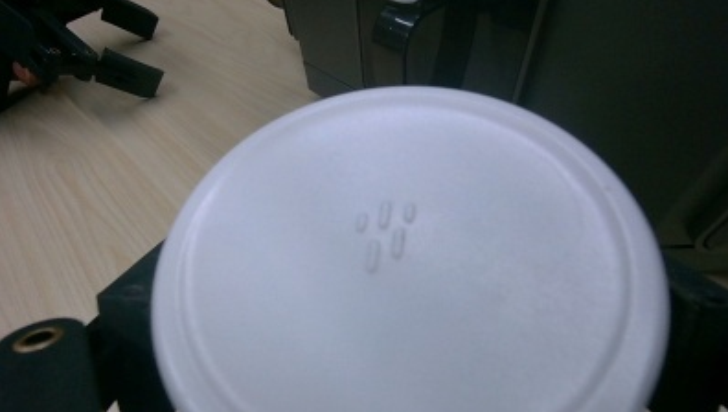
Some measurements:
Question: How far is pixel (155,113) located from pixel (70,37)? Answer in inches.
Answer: 2.7

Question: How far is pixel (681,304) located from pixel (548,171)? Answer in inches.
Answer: 1.2

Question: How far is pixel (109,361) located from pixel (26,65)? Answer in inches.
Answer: 11.1

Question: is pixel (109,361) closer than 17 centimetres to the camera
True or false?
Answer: True.

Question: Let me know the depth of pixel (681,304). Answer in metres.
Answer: 0.070

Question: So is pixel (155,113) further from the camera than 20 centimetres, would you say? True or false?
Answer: True.

